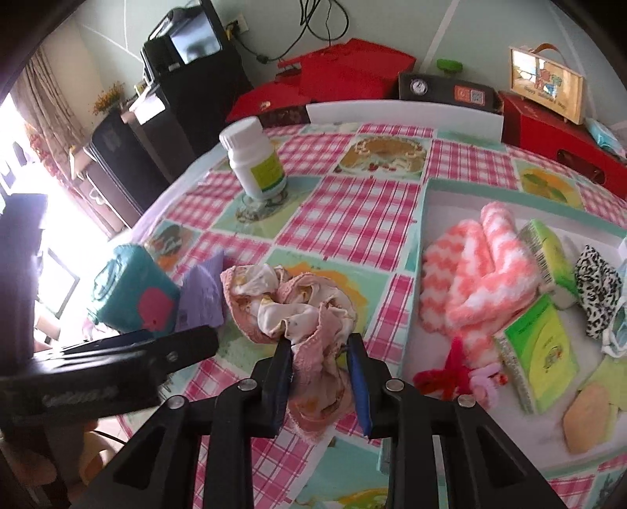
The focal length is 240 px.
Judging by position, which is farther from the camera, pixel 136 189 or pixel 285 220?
pixel 136 189

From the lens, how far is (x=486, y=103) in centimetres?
26.1

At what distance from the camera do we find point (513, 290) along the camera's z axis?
0.325 feet

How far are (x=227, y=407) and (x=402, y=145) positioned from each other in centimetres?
35.6

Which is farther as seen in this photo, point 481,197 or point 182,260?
point 182,260

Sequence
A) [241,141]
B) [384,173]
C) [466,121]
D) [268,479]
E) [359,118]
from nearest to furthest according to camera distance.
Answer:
[268,479] → [241,141] → [384,173] → [466,121] → [359,118]

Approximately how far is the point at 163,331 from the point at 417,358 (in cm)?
22.5

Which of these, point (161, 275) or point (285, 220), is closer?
point (161, 275)

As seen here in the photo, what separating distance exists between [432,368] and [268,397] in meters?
0.108

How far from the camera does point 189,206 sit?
34.1cm

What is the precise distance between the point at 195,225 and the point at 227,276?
22.9 centimetres

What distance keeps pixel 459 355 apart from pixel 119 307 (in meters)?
0.249

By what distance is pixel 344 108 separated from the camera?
15.80 inches

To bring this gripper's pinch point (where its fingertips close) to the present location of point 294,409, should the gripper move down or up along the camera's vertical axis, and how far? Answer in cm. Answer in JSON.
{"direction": "down", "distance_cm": 2.7}

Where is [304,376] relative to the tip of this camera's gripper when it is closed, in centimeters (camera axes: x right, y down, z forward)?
(-0.7, 0.9, -2.6)

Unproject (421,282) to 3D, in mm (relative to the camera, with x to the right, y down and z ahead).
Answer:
(71, 4, 154)

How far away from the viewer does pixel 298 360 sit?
0.339 ft

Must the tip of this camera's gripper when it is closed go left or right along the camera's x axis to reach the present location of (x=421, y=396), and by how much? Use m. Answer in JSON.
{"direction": "right", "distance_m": 0.035}

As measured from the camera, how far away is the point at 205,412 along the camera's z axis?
0.217ft

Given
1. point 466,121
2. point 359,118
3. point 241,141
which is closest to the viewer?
point 241,141

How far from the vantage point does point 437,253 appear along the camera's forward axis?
0.158 meters

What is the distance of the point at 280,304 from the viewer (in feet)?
0.387

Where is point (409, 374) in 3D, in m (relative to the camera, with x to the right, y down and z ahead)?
(0.057, 0.062, 0.135)

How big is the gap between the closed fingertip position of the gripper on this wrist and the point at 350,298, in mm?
61

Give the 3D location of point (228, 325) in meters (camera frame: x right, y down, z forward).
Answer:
(-0.079, 0.043, 0.199)

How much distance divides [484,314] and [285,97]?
0.623 metres

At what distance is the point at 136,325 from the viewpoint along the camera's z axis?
0.170 metres
